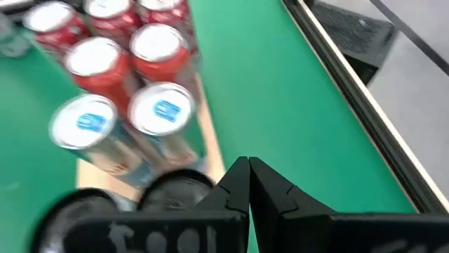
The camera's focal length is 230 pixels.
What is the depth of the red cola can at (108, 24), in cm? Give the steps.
Physical size ≈ 5.9 cm
Opposite edges: (91, 24), (141, 24)
Size in the image = 141 - 91 = 50 px
Distance from the camera = focal length × physical size / size in the image = 230 × 5.9 / 50 = 27.1 cm
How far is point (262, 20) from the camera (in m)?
0.507
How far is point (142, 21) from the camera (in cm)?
29.1
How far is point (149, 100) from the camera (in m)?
0.188
